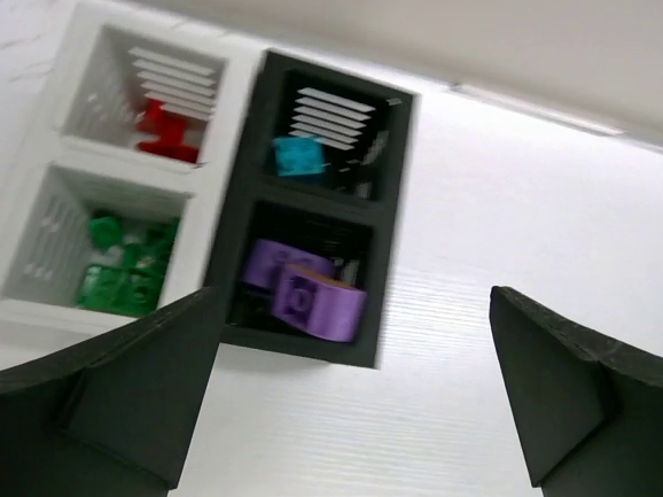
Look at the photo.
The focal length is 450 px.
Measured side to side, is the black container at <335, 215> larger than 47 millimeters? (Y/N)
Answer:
Y.
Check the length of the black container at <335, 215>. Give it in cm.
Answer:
I make the black container at <335, 215> about 19 centimeters.
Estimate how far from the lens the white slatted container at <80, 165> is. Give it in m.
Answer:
Roughly 0.24 meters.
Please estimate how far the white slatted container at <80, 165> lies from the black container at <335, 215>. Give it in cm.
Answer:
Straight line: 14 centimeters.
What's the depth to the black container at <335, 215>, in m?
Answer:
Somewhere near 0.28 meters.
